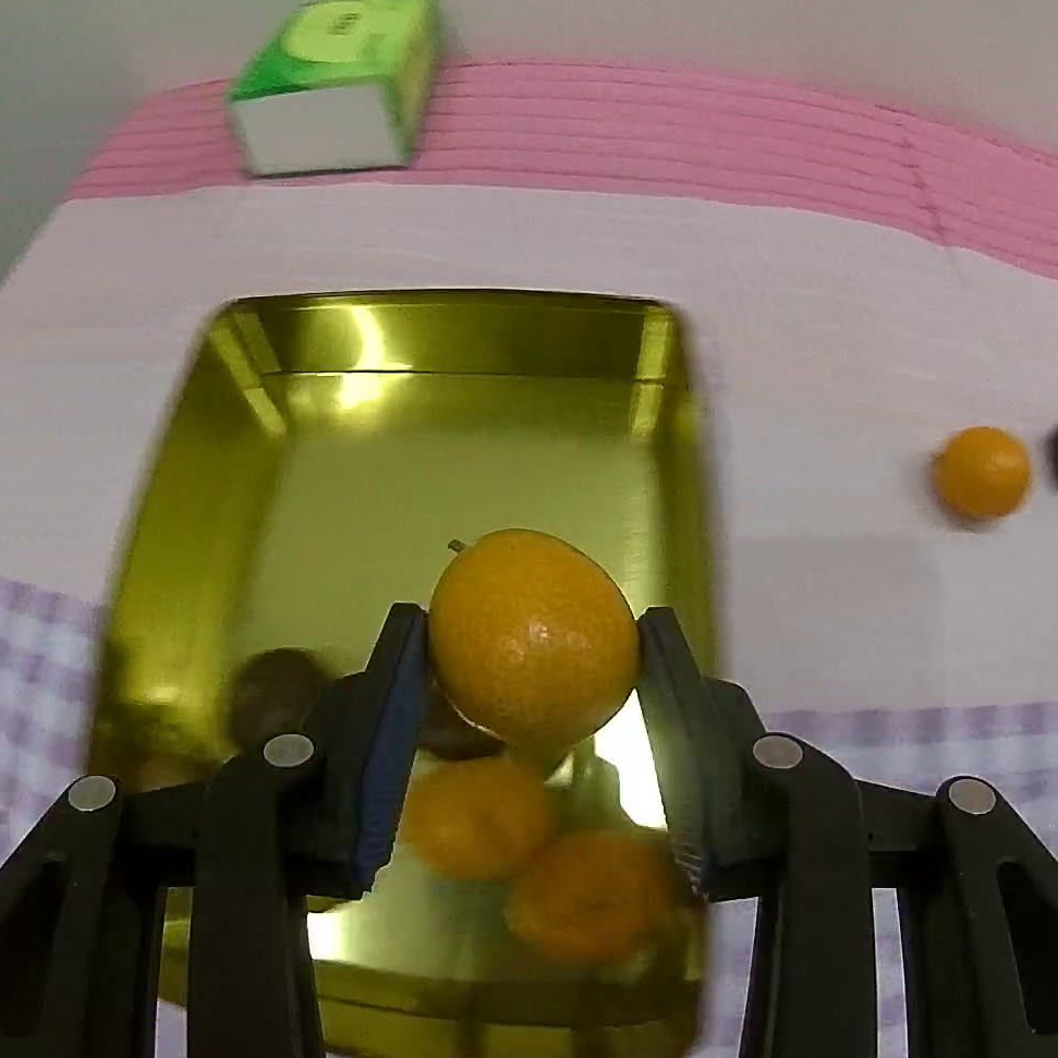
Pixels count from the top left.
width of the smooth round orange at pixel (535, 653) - 0.038 m
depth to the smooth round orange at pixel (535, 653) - 0.102 m
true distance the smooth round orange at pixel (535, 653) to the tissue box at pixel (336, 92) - 0.305 m
